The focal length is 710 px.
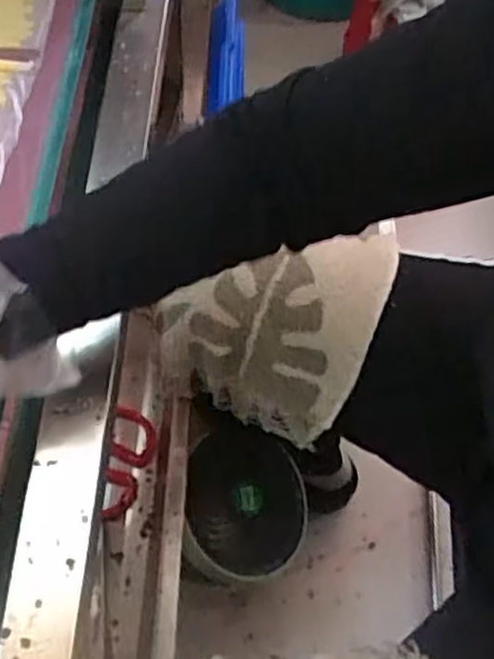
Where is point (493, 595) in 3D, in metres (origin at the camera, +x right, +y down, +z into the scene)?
(0.175, 0.187, 0.549)

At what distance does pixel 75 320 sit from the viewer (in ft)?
1.206

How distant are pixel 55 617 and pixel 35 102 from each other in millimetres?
345

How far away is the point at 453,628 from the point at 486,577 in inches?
1.71

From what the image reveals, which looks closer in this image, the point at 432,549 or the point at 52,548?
the point at 52,548

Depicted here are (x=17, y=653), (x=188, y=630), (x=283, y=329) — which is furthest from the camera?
(x=188, y=630)

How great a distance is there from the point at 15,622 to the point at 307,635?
53.6cm

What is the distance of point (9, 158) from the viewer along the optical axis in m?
0.486

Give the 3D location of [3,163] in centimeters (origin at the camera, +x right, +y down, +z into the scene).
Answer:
(-17.4, -11.8, 48.4)

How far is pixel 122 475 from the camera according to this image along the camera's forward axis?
2.138 ft

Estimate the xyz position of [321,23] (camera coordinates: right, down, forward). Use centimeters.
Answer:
(13.7, -55.6, 124.2)

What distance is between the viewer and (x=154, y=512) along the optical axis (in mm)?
642

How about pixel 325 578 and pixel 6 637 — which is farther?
pixel 325 578

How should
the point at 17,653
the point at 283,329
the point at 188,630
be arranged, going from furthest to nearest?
1. the point at 188,630
2. the point at 283,329
3. the point at 17,653

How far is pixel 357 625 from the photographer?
0.852m

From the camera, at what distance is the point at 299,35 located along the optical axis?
49.10 inches

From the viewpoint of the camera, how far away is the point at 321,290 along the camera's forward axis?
501 millimetres

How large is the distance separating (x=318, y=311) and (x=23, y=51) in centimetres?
30.5

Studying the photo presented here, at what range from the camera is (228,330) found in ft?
1.654

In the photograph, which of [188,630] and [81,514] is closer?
[81,514]

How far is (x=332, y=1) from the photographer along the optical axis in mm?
1207

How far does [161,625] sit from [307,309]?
0.897ft

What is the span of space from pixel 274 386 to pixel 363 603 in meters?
0.451
